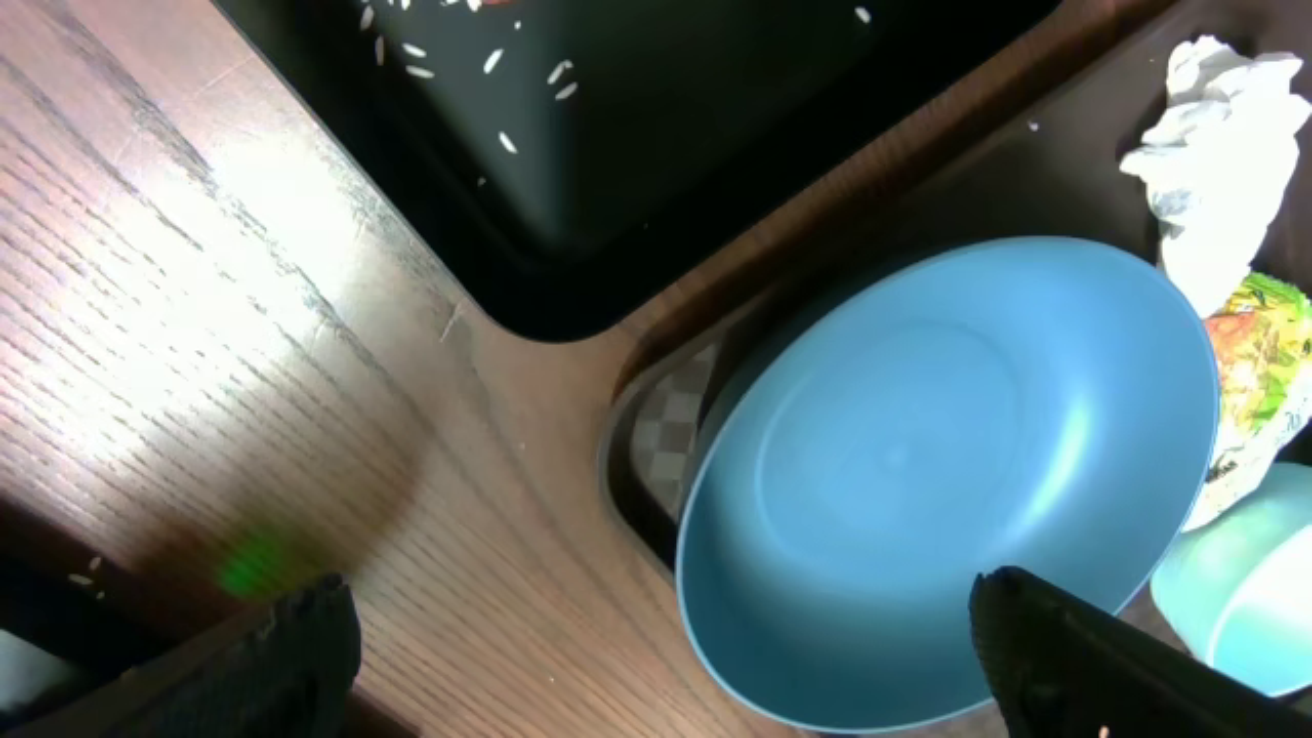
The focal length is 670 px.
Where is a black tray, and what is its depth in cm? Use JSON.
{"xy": [566, 234], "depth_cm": 20.7}
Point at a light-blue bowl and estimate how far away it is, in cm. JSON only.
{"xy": [968, 433], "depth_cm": 27.1}
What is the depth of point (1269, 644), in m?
0.321
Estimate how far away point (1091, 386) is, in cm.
25.8
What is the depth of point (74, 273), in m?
0.186
